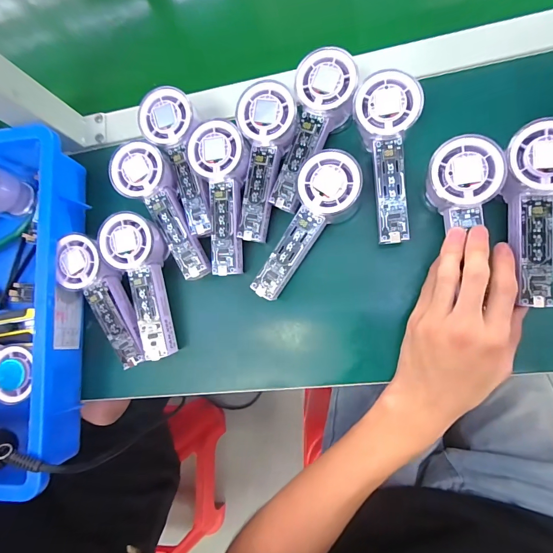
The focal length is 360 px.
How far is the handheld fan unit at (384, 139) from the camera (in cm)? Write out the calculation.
Edges: (398, 70), (379, 244)
Actual size ≈ 15.6 cm
Size in the image = sqrt((398 - 379)^2 + (244 - 70)^2) = 175 px
Depth = focal length * actual size / size in the image = 360 * 15.6 / 175 = 32.1 cm
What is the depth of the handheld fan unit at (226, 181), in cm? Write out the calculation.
Edges: (217, 118), (217, 275)
Actual size ≈ 15.5 cm
Size in the image = 275 - 118 = 157 px
Depth = focal length * actual size / size in the image = 360 * 15.5 / 157 = 35.5 cm
